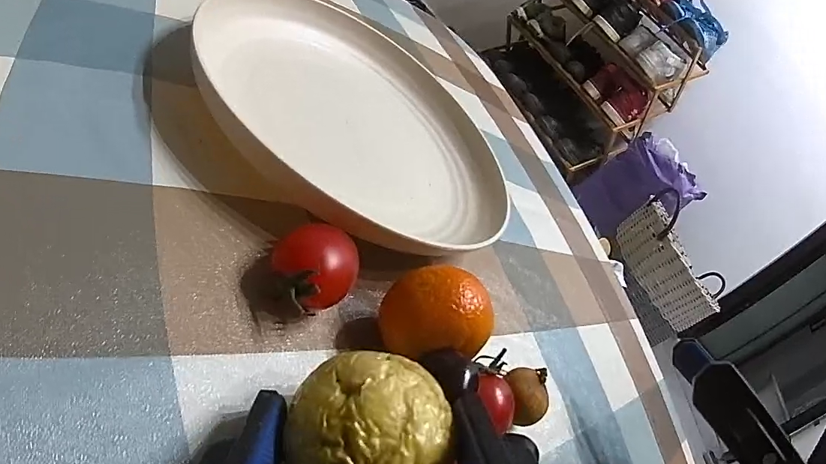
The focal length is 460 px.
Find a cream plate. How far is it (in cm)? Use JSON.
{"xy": [316, 95], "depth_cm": 25.6}
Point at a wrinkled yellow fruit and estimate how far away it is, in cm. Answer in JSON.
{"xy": [370, 417], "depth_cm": 10.0}
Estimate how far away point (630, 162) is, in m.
1.344
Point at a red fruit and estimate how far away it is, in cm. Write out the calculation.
Location: (316, 261)
Edge pixels: (293, 230), (342, 299)
Size in the image = √((342 - 293)² + (299 - 230)²) = 85 px
Physical size ≈ 3.0 cm
Depth = focal length × physical size / size in the image = 460 × 3.0 / 85 = 16.2 cm
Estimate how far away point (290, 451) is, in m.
0.105
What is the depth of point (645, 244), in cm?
105.8
